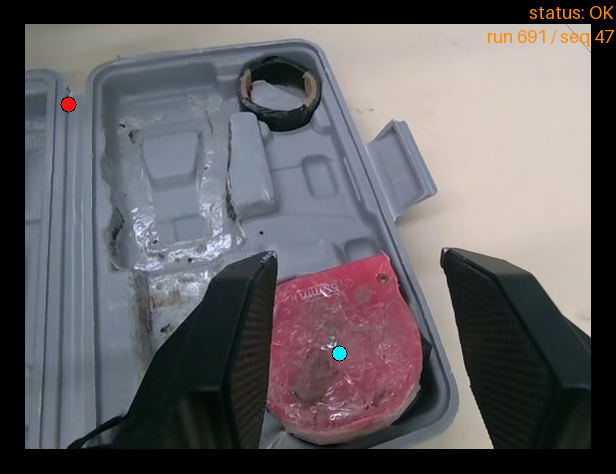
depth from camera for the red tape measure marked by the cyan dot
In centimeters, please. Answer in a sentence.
In this image, the depth of the red tape measure marked by the cyan dot is roughly 14.1 centimetres.
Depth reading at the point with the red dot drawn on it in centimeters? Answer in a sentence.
The point with the red dot drawn on it has a depth from the camera of 19.3 centimetres.
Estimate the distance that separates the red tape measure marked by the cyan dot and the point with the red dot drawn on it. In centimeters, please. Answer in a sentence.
The Euclidean distance from the red tape measure marked by the cyan dot to the point with the red dot drawn on it measures 17.1 centimetres.
